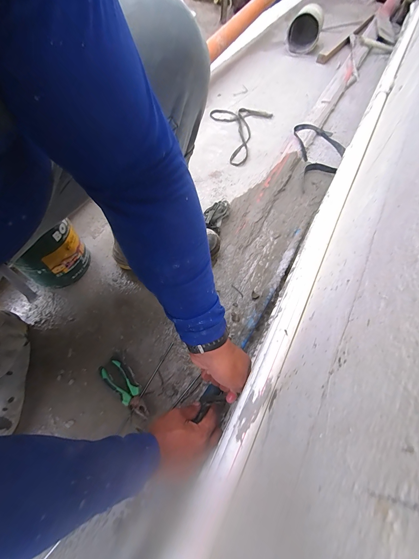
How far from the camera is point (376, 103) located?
0.700 metres

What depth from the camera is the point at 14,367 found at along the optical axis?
0.523 meters

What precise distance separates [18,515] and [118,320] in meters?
0.442

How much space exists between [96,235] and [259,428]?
69.4 cm

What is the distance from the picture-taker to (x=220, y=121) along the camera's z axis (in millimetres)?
1054

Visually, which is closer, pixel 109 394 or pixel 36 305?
pixel 109 394

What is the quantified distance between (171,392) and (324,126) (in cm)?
119.3

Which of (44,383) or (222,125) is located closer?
(44,383)

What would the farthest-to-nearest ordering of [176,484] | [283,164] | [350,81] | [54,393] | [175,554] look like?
1. [350,81]
2. [283,164]
3. [54,393]
4. [176,484]
5. [175,554]

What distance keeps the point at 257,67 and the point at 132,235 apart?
4.874 ft

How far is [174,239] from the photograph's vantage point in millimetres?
285

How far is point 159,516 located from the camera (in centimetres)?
44.4

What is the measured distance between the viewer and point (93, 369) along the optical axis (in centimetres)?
57.2

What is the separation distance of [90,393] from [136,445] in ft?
0.849

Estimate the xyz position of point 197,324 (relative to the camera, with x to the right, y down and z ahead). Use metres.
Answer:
(-0.016, 0.061, 0.348)

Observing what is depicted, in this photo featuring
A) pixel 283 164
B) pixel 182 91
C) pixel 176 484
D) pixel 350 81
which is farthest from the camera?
pixel 350 81

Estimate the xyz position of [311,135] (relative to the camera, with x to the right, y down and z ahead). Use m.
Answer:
(0.400, -0.564, 0.990)

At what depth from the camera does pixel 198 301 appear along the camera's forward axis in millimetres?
332

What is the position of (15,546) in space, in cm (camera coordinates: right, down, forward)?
(-15.4, 21.1, 20.0)

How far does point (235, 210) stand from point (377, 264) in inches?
26.82

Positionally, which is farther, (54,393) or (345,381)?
(54,393)

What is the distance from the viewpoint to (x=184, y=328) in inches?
14.21

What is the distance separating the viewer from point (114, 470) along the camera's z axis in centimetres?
30.6
